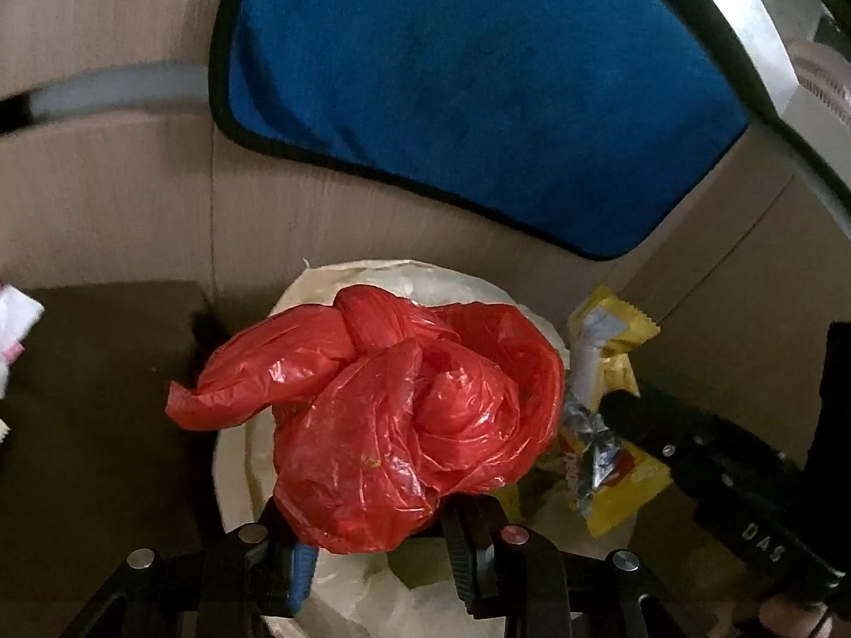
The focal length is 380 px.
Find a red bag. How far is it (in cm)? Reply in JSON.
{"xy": [403, 403], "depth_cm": 7.8}
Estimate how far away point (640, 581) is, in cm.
5.6
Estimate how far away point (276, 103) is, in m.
0.138
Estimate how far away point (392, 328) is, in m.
0.093
